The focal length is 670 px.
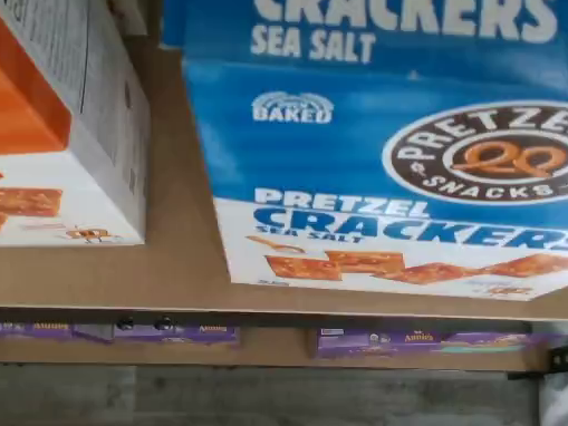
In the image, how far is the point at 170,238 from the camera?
0.33 meters

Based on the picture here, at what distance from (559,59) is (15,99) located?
0.402 ft

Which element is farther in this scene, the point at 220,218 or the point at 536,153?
the point at 220,218

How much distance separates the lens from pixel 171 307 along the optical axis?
0.32 meters

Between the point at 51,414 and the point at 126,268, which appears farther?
the point at 51,414

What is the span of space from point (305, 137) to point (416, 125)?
2.4 cm

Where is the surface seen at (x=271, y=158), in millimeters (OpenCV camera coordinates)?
(-3, -13, 158)

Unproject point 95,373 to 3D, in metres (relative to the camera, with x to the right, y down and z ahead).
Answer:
(-0.286, 0.242, 1.012)

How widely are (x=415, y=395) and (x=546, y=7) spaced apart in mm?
941

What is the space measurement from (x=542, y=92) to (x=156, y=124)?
0.805ft

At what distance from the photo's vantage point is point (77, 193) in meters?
0.24

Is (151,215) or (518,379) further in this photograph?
(518,379)

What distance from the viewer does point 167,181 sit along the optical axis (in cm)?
33.4

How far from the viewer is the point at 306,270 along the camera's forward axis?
27.6 cm

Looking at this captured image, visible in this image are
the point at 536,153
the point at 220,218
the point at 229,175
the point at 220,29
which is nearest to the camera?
the point at 220,29

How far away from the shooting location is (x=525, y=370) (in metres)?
0.96

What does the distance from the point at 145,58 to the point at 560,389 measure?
814 millimetres

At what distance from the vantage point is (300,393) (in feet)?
3.29

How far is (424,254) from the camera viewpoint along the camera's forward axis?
9.52 inches

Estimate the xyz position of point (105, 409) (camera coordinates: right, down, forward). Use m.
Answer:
(-0.267, 0.294, 0.997)

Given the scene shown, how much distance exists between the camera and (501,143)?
0.14 m

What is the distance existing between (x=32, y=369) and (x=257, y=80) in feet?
3.29

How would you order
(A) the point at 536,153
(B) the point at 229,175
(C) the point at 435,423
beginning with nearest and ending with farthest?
1. (A) the point at 536,153
2. (B) the point at 229,175
3. (C) the point at 435,423
